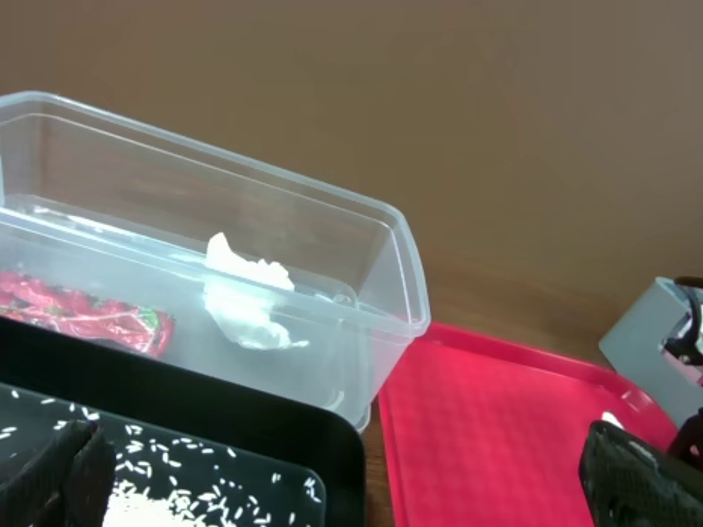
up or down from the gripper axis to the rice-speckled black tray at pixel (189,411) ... Down.
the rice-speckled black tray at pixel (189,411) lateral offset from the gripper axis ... 0.09 m to the left.
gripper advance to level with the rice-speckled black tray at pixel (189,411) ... 0.15 m.
